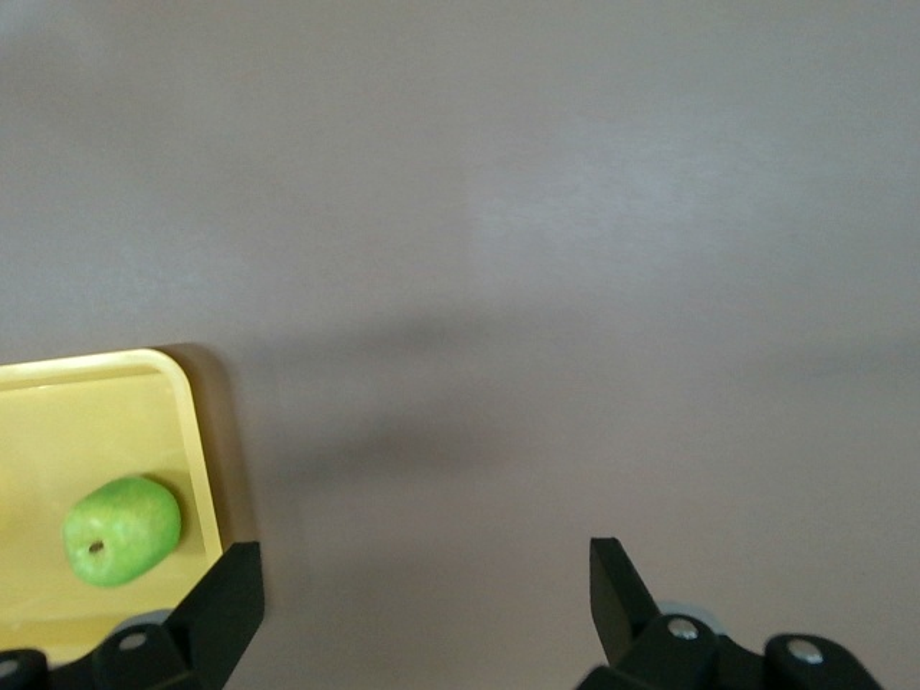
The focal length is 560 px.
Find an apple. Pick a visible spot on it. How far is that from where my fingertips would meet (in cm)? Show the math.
Where the fingertips would meet: pixel (426, 549), depth ≈ 16.4 cm
Apple: pixel (122, 528), depth ≈ 41.5 cm
Ahead = object depth - fingertip depth = 41.5 - 16.4 = 25.1 cm
Right of the fingertips ≈ -24.6 cm
Down from the fingertips ≈ 7.7 cm
Straight-line distance = sqrt(ahead^2 + right^2 + down^2) = sqrt(25.1^2 + (-24.6)^2 + 7.7^2) = 36.0 cm
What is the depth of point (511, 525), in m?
0.453
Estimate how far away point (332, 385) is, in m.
0.450
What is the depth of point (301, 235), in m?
0.433
